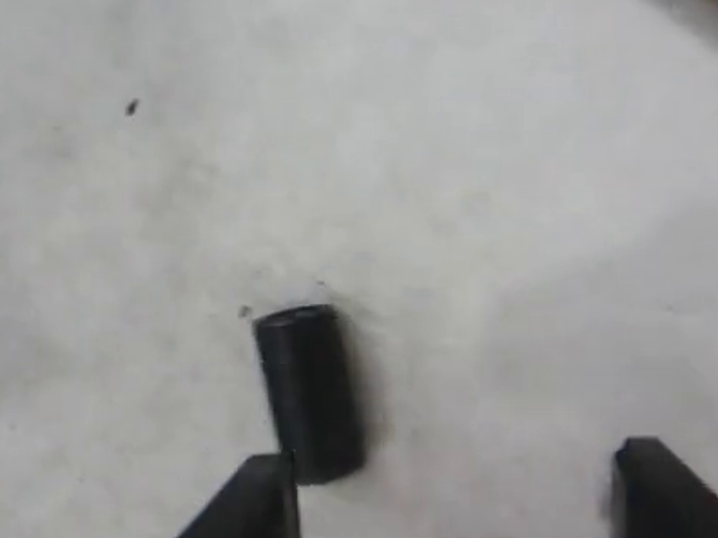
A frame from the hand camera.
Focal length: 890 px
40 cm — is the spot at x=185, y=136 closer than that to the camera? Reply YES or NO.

YES

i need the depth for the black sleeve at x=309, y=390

about 18.4 cm

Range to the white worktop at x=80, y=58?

about 20.5 cm

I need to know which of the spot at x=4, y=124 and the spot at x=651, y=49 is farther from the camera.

the spot at x=4, y=124

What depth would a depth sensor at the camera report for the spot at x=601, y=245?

about 18.6 cm

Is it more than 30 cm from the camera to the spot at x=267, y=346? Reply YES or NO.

NO

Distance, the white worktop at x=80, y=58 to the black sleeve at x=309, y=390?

about 9.1 cm

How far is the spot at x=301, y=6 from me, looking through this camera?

about 19.5 cm

